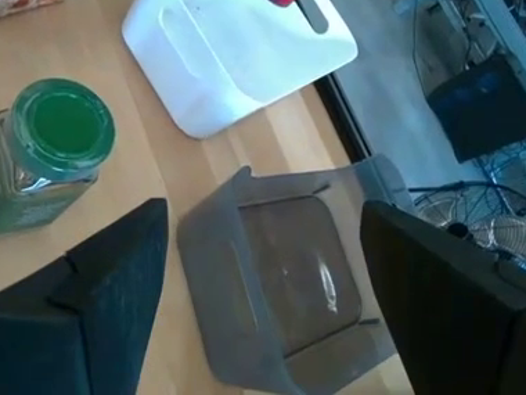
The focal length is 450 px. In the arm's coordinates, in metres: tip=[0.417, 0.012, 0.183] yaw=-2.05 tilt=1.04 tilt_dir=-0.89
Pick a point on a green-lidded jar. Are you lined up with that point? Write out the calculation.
Green-lidded jar: at (39, 155)
Going straight down, the gripper lands at: (46, 330)
Error right in the image ≈ -0.041 m
Error up in the image ≈ 0.049 m
Image right, in the arm's axes = (cos(yaw), sin(yaw)) = (cos(-2.05), sin(-2.05)) = (-0.461, -0.887)
Image up, in the arm's axes = (-sin(yaw), cos(yaw)) = (0.887, -0.461)
Move = error right × image right + error up × image up = -0.041 × (-0.461, -0.887) + 0.049 × (0.887, -0.461) = (0.062, 0.014) m
Goal = tip + move = (0.417, 0.012) + (0.062, 0.014) = (0.479, 0.026) m
Distance to move = √(0.062² + 0.014²) = 0.064 m
Lined up (within 0.02 m)? 0.064 ≥ 0.02, so no
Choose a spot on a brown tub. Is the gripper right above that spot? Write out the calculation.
Brown tub: at (292, 273)
Going straight down, the gripper lands at: (46, 330)
Error right in the image ≈ 0.191 m
Error up in the image ≈ 0.063 m
Image right, in the arm's axes = (cos(yaw), sin(yaw)) = (cos(-2.05), sin(-2.05)) = (-0.461, -0.887)
Image up, in the arm's axes = (-sin(yaw), cos(yaw)) = (0.887, -0.461)
Move = error right × image right + error up × image up = 0.191 × (-0.461, -0.887) + 0.063 × (0.887, -0.461) = (-0.032, -0.198) m
Goal = tip + move = (0.417, 0.012) + (-0.032, -0.198) = (0.385, -0.186) m
Distance to move = √((-0.032)² + (-0.198)²) = 0.201 m
Lined up (within 0.02 m)? 0.201 ≥ 0.02, so no
